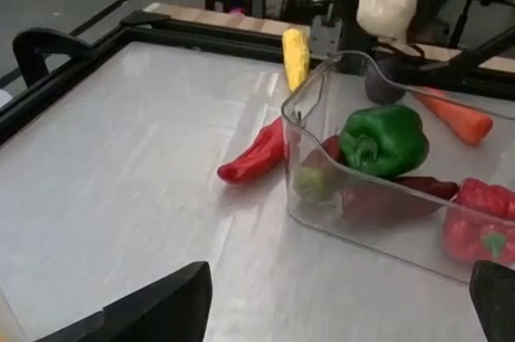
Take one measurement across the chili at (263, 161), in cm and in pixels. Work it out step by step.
Real size ≈ 3.4 cm
Edge pixels: (249, 146), (271, 170)
Size in the image = √((271 - 249)² + (170 - 146)²) = 33 px
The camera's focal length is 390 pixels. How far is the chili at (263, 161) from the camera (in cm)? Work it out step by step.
Distance = focal length × real size / size in the image = 390 × 3.4 / 33 = 40.2 cm
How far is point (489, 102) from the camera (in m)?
0.585
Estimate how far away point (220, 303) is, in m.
0.297
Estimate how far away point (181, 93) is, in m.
0.511
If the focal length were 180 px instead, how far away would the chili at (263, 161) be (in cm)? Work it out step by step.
Distance = focal length × real size / size in the image = 180 × 3.4 / 33 = 18.5 cm
